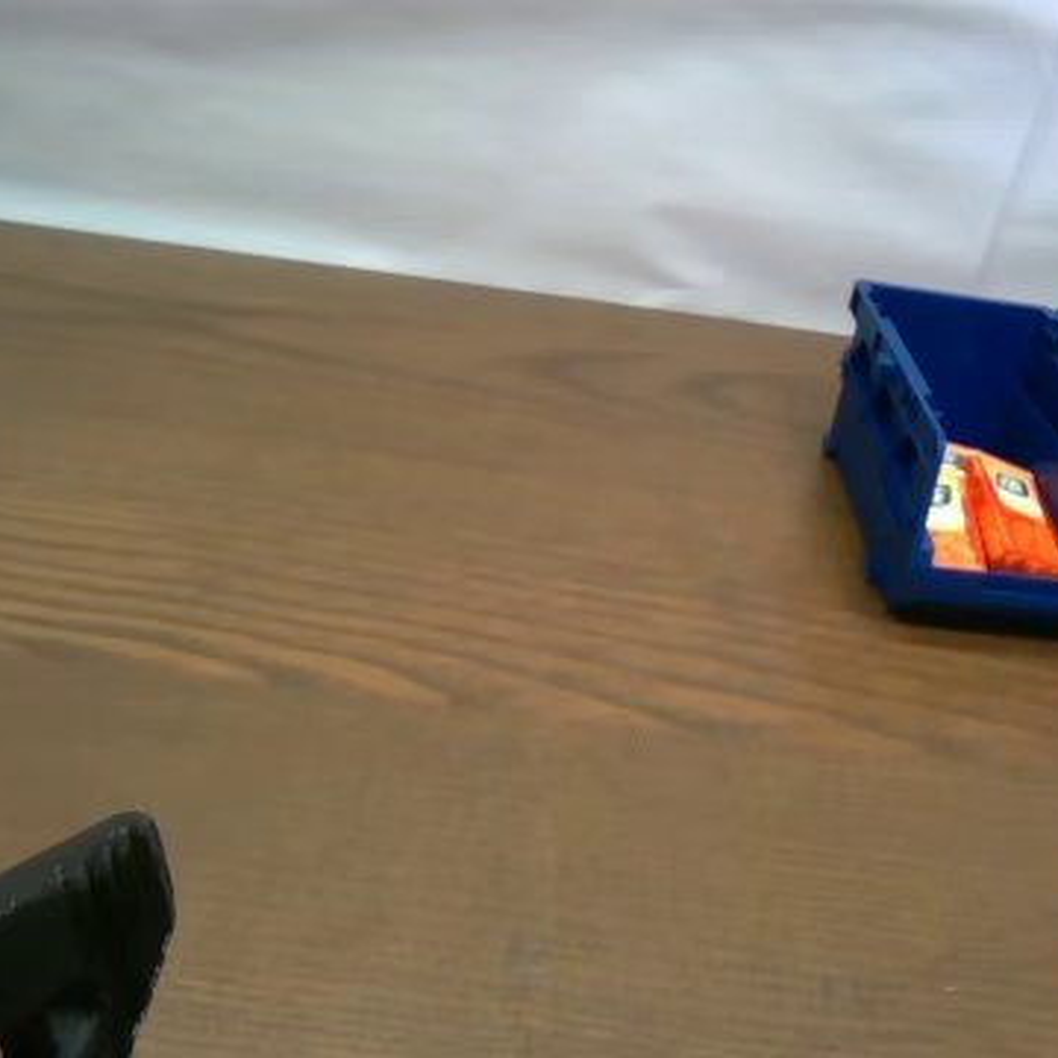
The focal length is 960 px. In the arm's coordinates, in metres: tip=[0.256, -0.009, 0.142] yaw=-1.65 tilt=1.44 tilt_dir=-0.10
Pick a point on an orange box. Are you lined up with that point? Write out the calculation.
Orange box: at (1024, 548)
Where the gripper would land, going straight down: below the image
Error right in the image: about 0.172 m
Error up in the image: about 0.266 m
Image right, in the arm's axes = (cos(yaw), sin(yaw)) = (cos(-1.65), sin(-1.65)) = (-0.079, -0.997)
Image up, in the arm's axes = (-sin(yaw), cos(yaw)) = (0.997, -0.079)
Move = error right * image right + error up * image up = 0.172 * (-0.079, -0.997) + 0.266 * (0.997, -0.079) = (0.252, -0.192) m
Target = tip + move = (0.256, -0.009) + (0.252, -0.192) = (0.508, -0.201) m
Length of the move = sqrt(0.252^2 + (-0.192)^2) = 0.317 m
Lined up (within 0.02 m)? 0.317 >= 0.02, so no
